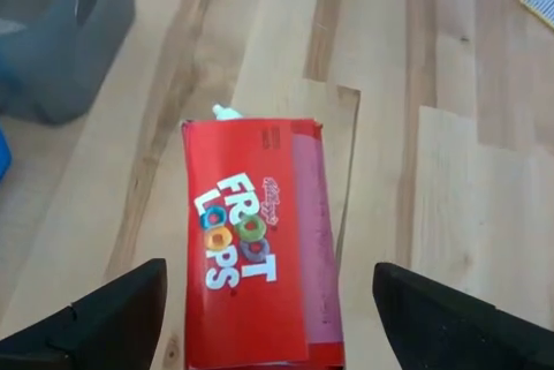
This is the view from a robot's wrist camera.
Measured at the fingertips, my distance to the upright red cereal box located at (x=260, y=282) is 0.022 metres.
